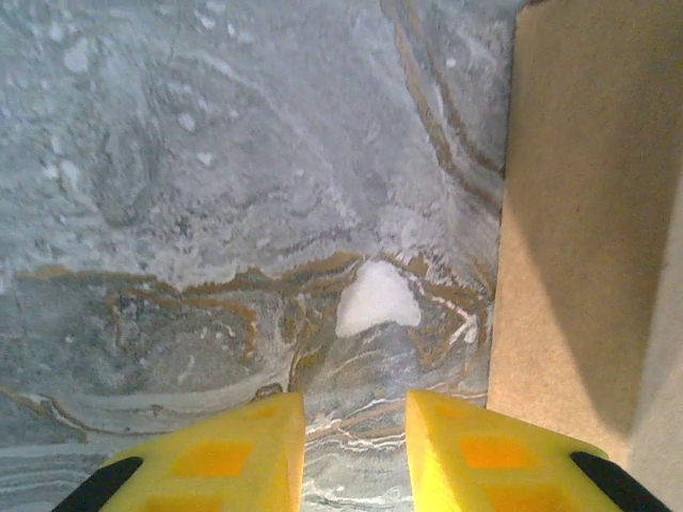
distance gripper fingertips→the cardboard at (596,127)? Around 7.5cm
